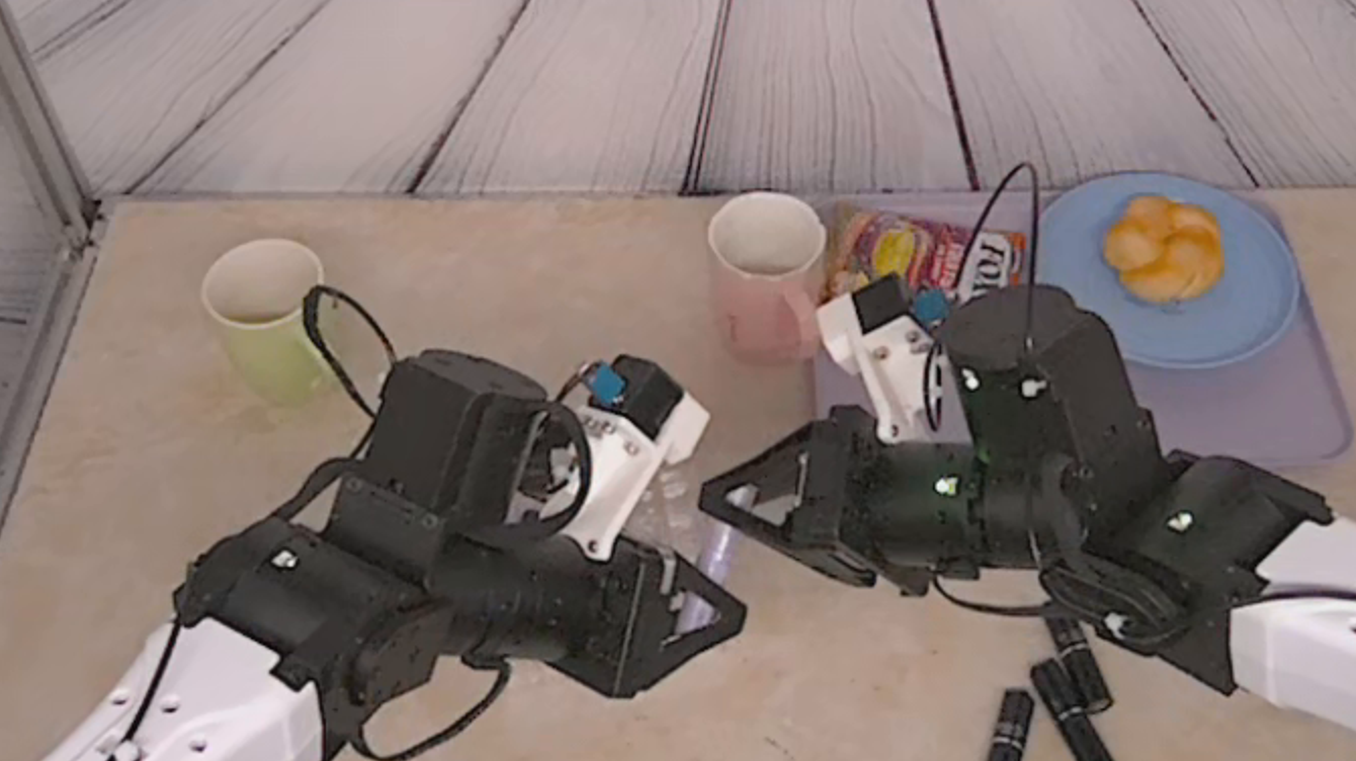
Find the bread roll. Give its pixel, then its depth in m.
(1164, 251), 1.150 m
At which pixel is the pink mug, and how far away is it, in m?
(761, 247), 1.072 m
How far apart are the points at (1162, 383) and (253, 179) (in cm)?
74.2
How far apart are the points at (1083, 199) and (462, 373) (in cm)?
71.3
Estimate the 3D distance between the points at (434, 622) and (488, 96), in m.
0.67
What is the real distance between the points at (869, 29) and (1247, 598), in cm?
67.4
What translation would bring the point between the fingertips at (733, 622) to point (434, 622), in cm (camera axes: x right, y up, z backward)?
-11.9, 3.3, 16.5
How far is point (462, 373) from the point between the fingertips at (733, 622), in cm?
21.6
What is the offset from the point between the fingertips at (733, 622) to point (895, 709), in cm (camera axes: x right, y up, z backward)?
10.3, -9.3, -19.2
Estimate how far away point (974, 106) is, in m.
1.20
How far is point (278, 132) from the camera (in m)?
1.23
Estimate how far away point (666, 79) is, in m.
1.18
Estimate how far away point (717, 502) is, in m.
0.74
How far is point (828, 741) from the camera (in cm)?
93.8
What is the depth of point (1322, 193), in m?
1.25
